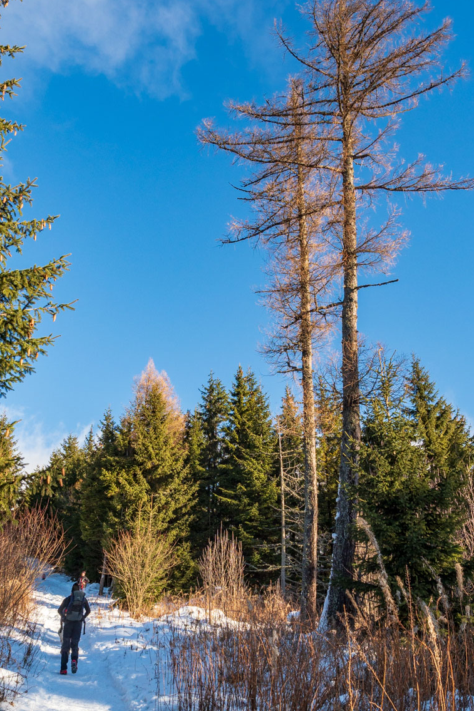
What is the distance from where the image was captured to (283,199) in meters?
11.5

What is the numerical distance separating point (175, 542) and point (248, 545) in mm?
3658

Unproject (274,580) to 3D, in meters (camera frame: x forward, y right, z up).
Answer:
(22.07, 1.88, -11.22)

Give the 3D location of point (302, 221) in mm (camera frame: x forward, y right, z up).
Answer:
(13239, 1896, 3878)

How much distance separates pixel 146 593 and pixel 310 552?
6429mm

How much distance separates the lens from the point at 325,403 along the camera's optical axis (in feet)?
34.1

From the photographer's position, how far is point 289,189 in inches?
492

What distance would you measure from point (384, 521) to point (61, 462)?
506 cm

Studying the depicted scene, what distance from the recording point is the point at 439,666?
2.08 metres

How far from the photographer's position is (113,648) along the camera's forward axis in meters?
9.58

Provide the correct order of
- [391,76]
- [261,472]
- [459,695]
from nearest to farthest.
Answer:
[459,695] < [391,76] < [261,472]

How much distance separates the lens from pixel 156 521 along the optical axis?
19370mm

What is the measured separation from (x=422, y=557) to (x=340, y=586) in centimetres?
136

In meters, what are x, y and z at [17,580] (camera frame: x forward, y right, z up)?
(9.02, -4.43, -4.57)

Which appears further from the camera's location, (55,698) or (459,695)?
(55,698)

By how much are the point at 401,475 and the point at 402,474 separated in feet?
0.09

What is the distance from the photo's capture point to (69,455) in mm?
37928

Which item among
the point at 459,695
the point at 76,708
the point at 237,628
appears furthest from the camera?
the point at 76,708

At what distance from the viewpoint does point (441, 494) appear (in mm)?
6343

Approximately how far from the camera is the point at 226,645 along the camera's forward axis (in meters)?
5.10

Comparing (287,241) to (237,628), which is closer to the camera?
(237,628)

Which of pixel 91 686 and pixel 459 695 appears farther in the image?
pixel 91 686

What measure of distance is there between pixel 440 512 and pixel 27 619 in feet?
28.6
